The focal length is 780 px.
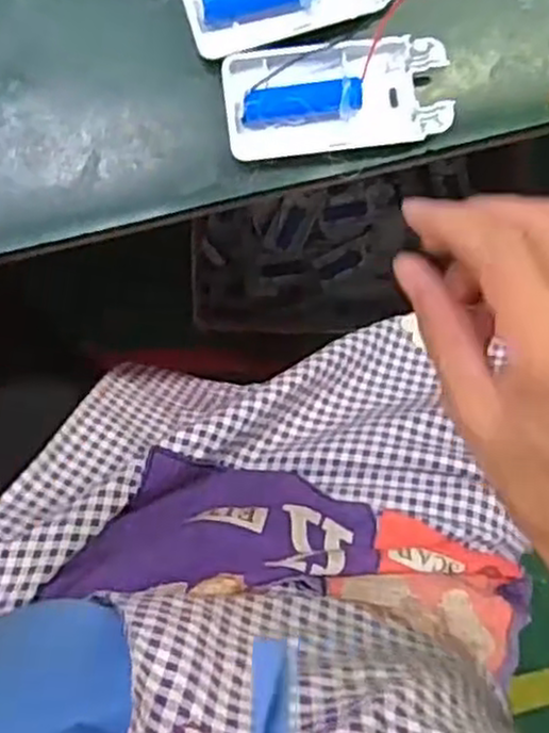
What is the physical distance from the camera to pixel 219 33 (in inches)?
12.62

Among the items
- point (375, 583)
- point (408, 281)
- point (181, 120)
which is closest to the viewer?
point (408, 281)

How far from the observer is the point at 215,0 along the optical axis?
0.320 meters

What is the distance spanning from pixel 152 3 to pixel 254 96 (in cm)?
6.3

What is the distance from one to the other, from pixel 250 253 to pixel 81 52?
60.4 cm

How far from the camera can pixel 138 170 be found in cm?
33.1

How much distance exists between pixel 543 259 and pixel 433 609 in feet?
0.839

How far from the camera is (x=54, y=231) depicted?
12.75 inches

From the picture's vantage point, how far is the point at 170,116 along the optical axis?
0.332 metres

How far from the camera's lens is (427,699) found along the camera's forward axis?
1.035ft

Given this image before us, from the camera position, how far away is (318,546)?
478 mm

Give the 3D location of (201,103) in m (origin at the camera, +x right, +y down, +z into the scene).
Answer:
(-0.032, -0.114, 0.331)

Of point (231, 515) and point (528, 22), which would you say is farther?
point (231, 515)

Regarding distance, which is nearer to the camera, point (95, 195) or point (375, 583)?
point (95, 195)

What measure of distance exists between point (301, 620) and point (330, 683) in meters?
0.058

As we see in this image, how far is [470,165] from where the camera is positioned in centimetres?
95.6

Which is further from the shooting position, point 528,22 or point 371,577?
point 371,577

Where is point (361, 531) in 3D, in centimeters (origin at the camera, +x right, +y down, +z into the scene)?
(5.2, 10.0, 49.6)

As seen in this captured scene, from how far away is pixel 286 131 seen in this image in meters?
0.325

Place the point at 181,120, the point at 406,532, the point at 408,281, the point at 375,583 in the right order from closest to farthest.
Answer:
the point at 408,281
the point at 181,120
the point at 375,583
the point at 406,532

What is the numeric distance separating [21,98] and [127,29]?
0.180 ft

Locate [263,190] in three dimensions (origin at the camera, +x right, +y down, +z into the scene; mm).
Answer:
(-5, -77, 335)

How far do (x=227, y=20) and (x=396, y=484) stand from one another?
330 mm
